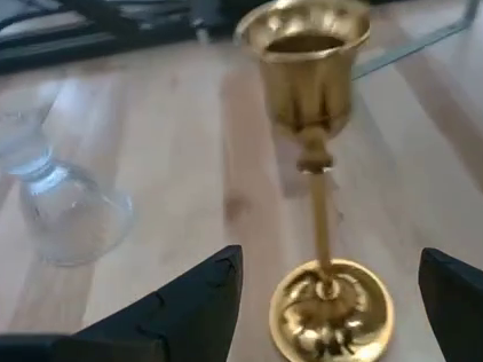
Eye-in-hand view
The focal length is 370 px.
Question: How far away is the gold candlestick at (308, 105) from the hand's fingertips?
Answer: 46 millimetres

